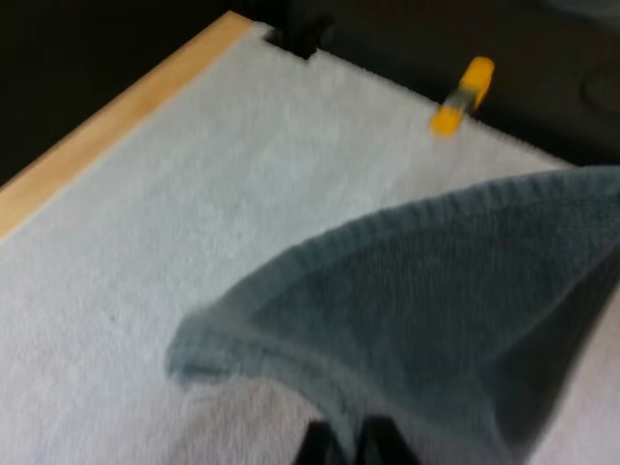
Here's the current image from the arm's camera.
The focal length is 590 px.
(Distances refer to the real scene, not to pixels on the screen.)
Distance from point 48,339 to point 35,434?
0.072 metres

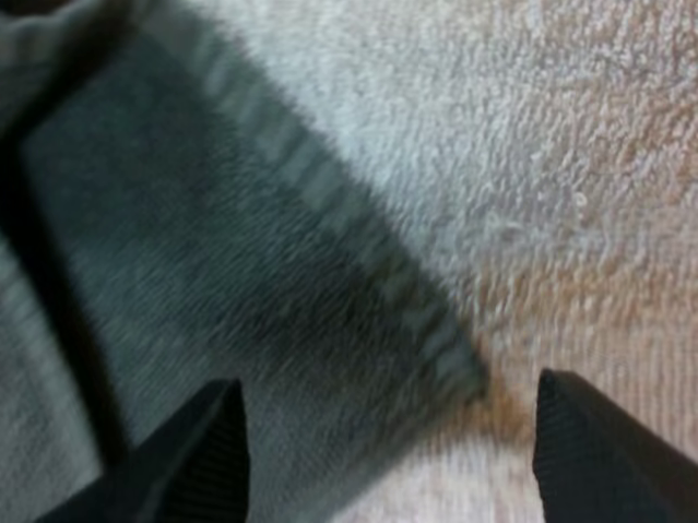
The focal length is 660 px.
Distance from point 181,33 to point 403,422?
0.111 metres

